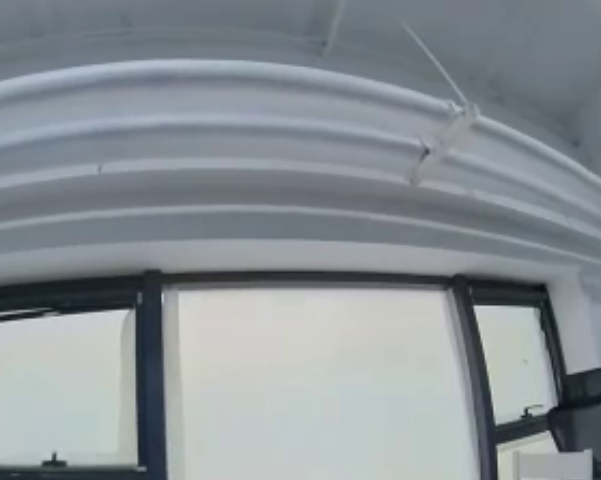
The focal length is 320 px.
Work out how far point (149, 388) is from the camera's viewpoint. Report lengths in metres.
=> 1.08 m
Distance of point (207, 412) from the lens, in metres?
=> 1.20 m
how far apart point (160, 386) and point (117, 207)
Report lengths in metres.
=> 0.76 m
